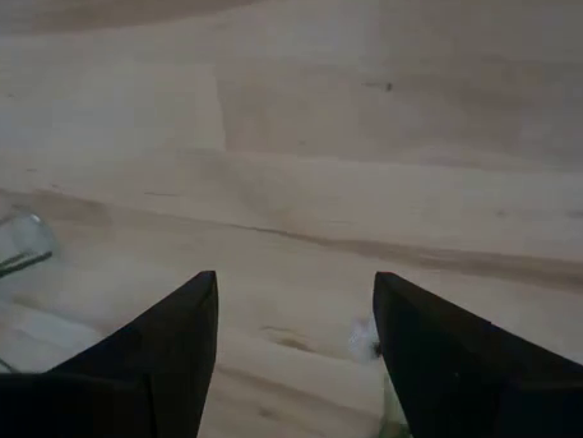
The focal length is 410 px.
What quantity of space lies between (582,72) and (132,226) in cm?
25.2

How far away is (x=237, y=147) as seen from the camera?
21.6cm

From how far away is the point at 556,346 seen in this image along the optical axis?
206 millimetres

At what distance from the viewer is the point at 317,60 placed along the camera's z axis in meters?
0.180

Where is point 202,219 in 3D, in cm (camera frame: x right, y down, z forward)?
(-5.4, 0.0, 25.0)

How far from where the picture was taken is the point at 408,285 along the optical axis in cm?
9.7

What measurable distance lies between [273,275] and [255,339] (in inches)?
2.45

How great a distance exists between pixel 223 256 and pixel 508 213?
0.156 meters

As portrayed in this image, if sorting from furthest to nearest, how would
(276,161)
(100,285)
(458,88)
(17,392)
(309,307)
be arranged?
(100,285) > (309,307) > (276,161) > (458,88) > (17,392)

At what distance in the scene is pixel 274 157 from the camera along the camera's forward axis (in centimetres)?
21.1

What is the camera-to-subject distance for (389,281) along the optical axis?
0.100m

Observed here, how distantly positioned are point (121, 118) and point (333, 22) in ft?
0.441

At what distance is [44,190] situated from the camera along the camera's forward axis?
297mm

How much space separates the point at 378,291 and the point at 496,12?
0.112 metres

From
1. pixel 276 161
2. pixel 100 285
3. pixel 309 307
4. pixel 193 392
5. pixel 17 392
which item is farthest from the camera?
pixel 100 285

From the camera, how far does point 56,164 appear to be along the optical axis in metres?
0.277

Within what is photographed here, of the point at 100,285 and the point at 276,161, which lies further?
the point at 100,285

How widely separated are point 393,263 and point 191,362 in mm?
154

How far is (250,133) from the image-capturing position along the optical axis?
0.686ft

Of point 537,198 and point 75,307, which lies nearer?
point 537,198

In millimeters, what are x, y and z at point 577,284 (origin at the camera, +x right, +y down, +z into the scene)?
(122, 28, 187)

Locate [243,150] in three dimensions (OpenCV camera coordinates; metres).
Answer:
(-0.025, -0.036, 0.215)

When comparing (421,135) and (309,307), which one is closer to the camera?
(421,135)
